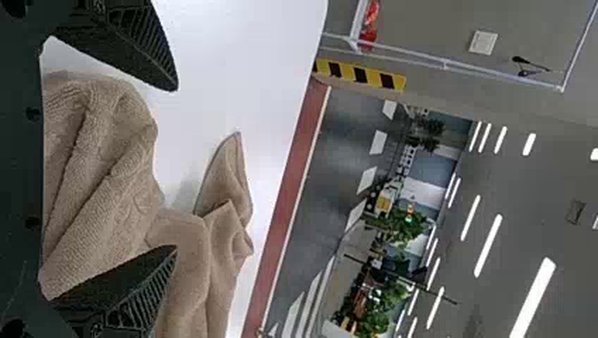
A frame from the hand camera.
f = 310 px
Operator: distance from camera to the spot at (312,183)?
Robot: approximately 366.6 cm
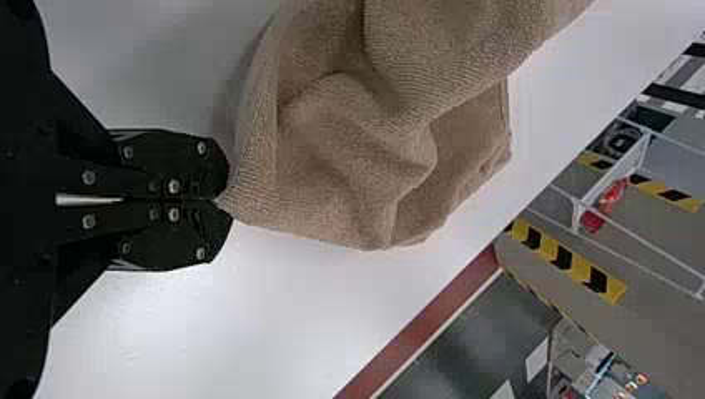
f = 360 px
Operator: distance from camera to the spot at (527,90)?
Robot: approximately 37.3 cm
